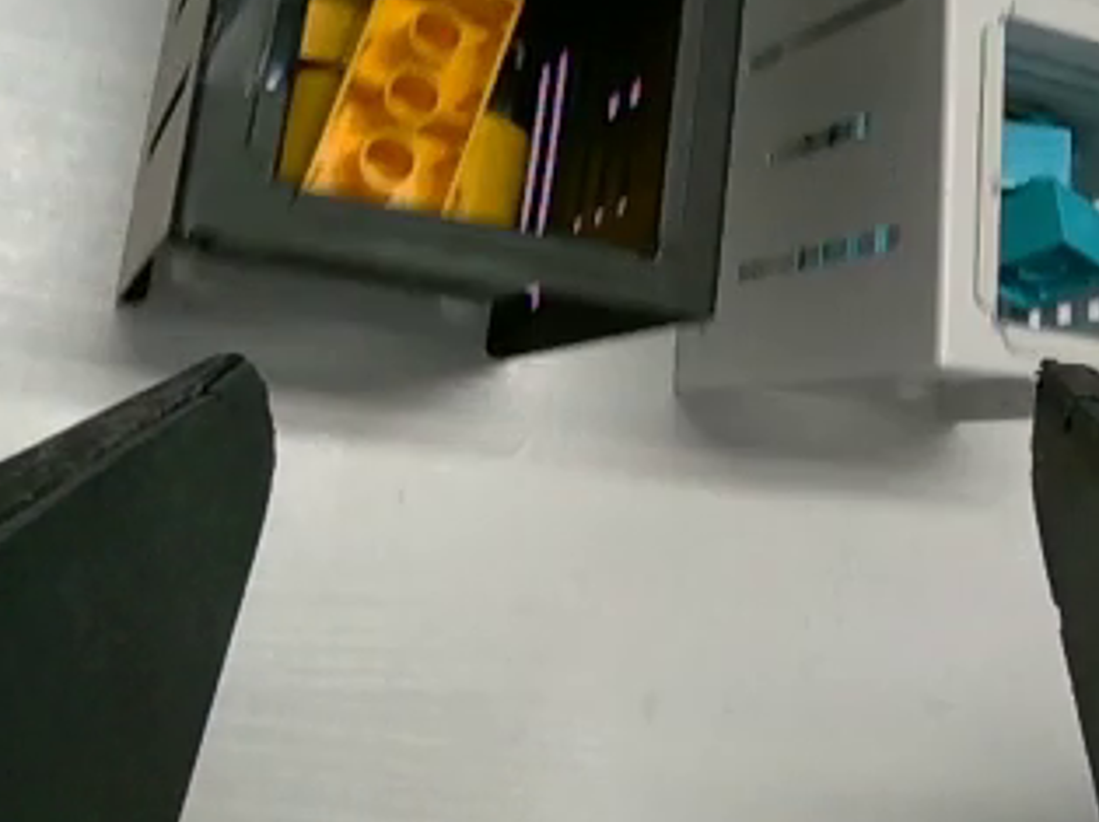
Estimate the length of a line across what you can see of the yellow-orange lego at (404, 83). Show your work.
Actual span ≈ 3.1 cm
Opposite edges: (352, 63), (482, 114)
Span in the image = √((482 - 352)² + (114 - 63)²) = 140 px
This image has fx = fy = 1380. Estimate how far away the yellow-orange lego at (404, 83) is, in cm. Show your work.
Depth = focal length · actual span / span in the image = 1380 · 3.1 / 140 = 30.6 cm
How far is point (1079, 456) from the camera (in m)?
0.13
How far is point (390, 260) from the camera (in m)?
0.25
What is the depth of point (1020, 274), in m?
0.39
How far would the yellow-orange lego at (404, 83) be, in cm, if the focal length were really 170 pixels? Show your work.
Depth = focal length · actual span / span in the image = 170 · 3.1 / 140 = 3.8 cm
